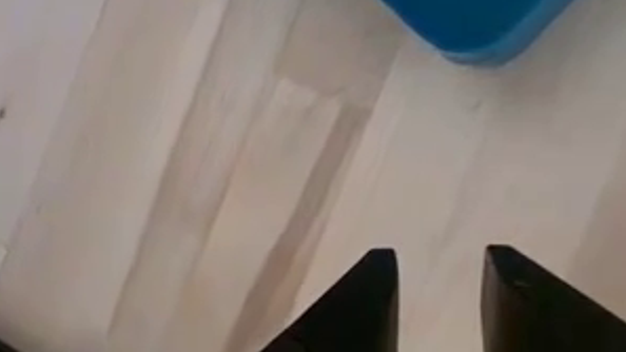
- Can you estimate how far the spot at pixel column 603, row 144 is from the spot at pixel column 325, row 241 (centimeters)? No need to be exact.
- The spot at pixel column 325, row 241 and the spot at pixel column 603, row 144 are 12 cm apart.
- Out of the spot at pixel column 325, row 241 and the spot at pixel column 367, row 321, which one is the farther away?
- Between the spot at pixel column 367, row 321 and the spot at pixel column 325, row 241, the one that lies farther from the camera is the spot at pixel column 325, row 241.
- Work out which of the spot at pixel column 584, row 247 and the spot at pixel column 304, row 1 is closer to the camera.
- Between the spot at pixel column 584, row 247 and the spot at pixel column 304, row 1, the one that comes first in depth is the spot at pixel column 584, row 247.
- What's the distance to the spot at pixel column 603, row 144 from the camera position (centimeters)? No need to be exact.
- The spot at pixel column 603, row 144 appears at a camera distance of 24 cm.
- Using depth, how far is the spot at pixel column 584, row 247 from the spot at pixel column 382, row 329 (centimeters)? No need to be exact.
- The 3D distance between the spot at pixel column 584, row 247 and the spot at pixel column 382, row 329 comes to 19 cm.
- Q: distance between the spot at pixel column 532, row 302 and the spot at pixel column 304, row 1 (centimeters)? No need to be exact.
- From the spot at pixel column 532, row 302 to the spot at pixel column 304, row 1 it is 23 cm.
- what depth is the spot at pixel column 382, row 329 at
Answer in centimeters. No need to be exact.
- Along the camera's viewing axis, the spot at pixel column 382, row 329 is 8 cm out.
- What depth would a depth sensor at the camera report for the spot at pixel column 532, row 302 (centimeters)? No need to be exact.
- The spot at pixel column 532, row 302 is at a depth of 8 cm.
